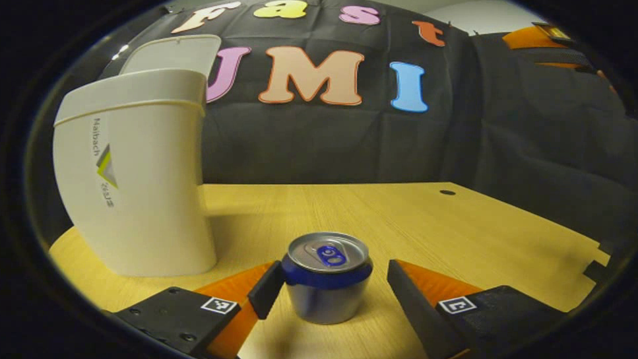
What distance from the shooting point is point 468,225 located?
335 millimetres

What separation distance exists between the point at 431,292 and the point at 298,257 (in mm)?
87

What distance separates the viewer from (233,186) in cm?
62.5

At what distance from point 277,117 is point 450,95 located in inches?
25.59

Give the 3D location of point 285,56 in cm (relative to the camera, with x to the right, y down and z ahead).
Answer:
(-12.1, -45.6, 56.7)

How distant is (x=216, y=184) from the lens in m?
0.636

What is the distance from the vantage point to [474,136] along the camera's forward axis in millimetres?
616

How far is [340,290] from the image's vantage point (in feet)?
0.378

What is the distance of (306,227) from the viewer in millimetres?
354

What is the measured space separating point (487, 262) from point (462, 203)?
313 millimetres

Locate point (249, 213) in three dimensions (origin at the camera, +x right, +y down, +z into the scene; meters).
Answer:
(-0.145, 0.079, 0.408)

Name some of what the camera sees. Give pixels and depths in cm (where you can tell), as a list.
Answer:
- open white plastic bin (134, 172)
- upright silver-and-blue aluminium pop can (326, 278): 11.6 cm

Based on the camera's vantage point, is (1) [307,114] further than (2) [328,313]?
Yes

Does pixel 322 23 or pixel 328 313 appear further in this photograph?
pixel 322 23

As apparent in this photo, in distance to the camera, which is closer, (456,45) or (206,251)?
(206,251)

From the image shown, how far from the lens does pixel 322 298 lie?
119 millimetres

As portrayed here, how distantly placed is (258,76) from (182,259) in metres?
0.615

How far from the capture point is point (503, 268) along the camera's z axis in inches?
7.12
